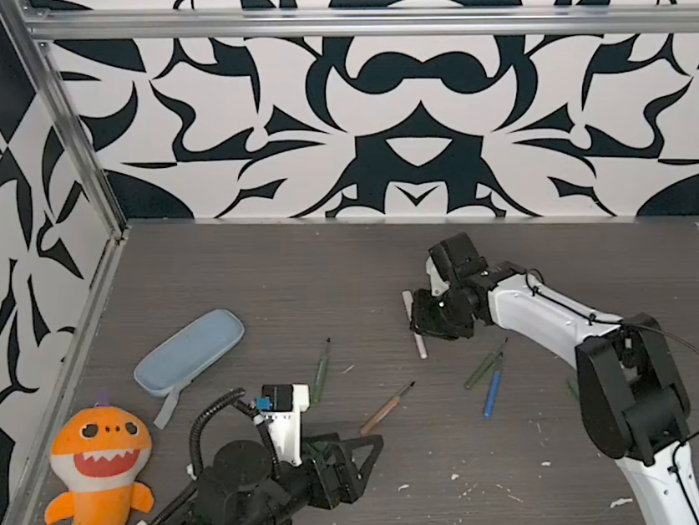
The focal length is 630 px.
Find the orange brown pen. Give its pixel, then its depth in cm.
(392, 402), 98.1 cm
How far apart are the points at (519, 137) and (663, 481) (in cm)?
68.6
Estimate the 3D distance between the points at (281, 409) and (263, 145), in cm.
60.8
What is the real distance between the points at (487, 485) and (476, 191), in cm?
58.8
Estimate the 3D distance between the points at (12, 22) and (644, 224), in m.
1.16
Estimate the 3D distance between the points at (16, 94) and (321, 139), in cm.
49.9
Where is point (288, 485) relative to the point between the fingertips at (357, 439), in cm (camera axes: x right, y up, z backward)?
-7.0, -2.6, 10.2
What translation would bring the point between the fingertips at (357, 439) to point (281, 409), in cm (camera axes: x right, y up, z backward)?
-8.1, 5.4, 8.6
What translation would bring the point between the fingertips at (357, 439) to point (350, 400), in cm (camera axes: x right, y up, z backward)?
-2.2, 1.4, -19.5
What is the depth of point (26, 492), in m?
0.95
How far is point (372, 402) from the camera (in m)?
0.98
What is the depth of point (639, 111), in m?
1.12
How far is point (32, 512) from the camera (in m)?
0.90
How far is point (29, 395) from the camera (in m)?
1.00
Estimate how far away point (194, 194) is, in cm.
124.8
